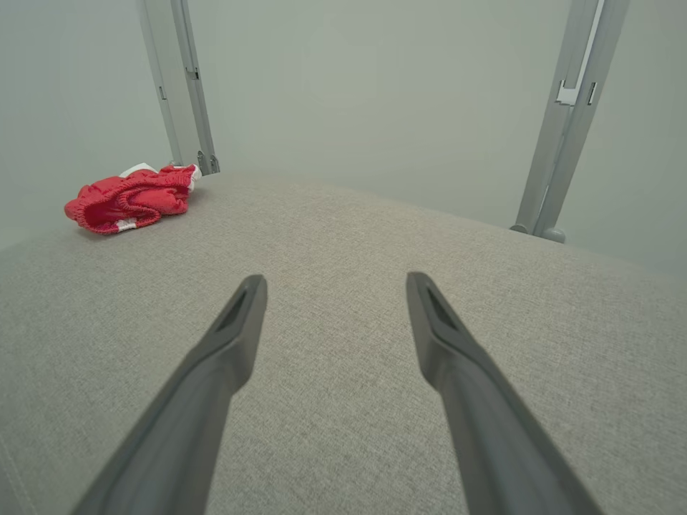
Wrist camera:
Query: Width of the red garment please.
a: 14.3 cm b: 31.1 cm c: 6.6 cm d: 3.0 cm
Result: c: 6.6 cm
